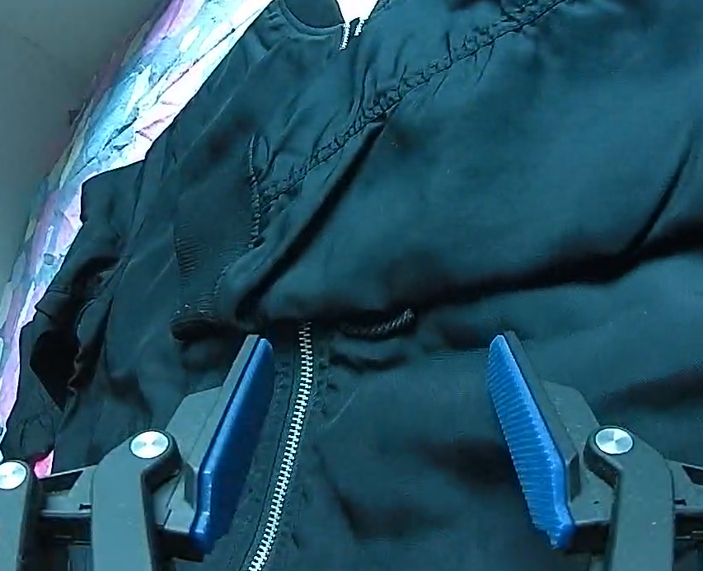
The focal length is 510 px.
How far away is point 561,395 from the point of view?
90mm

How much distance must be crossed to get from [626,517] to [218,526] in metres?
0.060

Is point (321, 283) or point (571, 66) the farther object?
point (321, 283)

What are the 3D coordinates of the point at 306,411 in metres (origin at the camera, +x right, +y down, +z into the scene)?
(-0.017, 0.047, 0.183)

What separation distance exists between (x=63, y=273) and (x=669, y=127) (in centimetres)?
38.9

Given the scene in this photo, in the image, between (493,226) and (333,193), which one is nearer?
(493,226)

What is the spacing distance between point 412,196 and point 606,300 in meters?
0.076

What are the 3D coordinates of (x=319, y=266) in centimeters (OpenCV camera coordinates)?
(-1.2, -0.7, 18.8)

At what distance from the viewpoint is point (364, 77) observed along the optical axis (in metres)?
0.216

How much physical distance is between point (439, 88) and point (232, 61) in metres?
0.244

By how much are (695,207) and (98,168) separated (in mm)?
650

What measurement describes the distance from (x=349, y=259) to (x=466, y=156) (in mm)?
54

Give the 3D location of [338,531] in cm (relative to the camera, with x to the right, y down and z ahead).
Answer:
(-0.5, 8.1, 15.2)

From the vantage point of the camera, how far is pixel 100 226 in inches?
14.39

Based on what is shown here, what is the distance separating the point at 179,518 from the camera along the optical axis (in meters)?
0.068

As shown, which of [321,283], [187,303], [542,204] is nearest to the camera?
[542,204]

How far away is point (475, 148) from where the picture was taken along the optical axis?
0.156 meters

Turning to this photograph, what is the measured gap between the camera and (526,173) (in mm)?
139

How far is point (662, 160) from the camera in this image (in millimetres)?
108

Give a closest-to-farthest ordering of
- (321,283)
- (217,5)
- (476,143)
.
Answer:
(476,143)
(321,283)
(217,5)

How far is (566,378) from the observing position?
0.118 metres

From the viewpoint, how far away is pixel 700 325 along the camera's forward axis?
0.095 meters

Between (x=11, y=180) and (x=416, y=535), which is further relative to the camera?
(x=11, y=180)
